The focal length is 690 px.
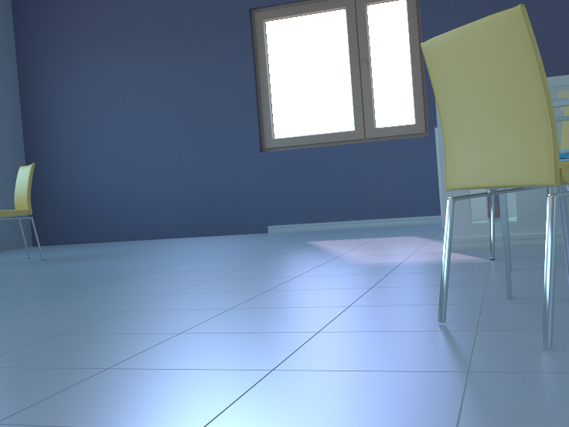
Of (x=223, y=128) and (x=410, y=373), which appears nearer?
(x=410, y=373)

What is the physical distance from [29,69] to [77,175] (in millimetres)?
1174

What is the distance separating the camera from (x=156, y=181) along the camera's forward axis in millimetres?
6371

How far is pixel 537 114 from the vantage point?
1.41m

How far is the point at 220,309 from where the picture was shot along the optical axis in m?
2.21

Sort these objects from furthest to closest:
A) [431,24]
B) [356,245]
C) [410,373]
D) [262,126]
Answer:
[262,126] → [431,24] → [356,245] → [410,373]

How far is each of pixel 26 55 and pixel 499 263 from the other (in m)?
5.51

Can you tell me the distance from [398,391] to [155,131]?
5.44 metres

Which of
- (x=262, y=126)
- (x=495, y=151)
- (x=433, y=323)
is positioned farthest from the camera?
(x=262, y=126)

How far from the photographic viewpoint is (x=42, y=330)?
6.77ft

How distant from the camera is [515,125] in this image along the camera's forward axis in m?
1.46

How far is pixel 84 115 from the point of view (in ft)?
21.6

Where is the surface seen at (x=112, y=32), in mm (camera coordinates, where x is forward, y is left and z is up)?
(6429, 1616, 1703)

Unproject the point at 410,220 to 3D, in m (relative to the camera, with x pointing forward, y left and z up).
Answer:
(5.65, -1.04, -0.05)

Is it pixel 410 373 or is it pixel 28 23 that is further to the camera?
pixel 28 23

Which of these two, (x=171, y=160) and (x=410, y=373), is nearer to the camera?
(x=410, y=373)

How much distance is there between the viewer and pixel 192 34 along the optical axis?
6.18 m

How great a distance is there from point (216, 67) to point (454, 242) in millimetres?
3407

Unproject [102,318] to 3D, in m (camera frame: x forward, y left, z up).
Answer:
(2.20, 0.58, -0.34)

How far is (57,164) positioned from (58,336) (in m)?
5.08

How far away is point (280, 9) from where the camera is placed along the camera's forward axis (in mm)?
5953

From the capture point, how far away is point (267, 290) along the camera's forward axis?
8.33 ft

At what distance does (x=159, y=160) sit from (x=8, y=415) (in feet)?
17.2
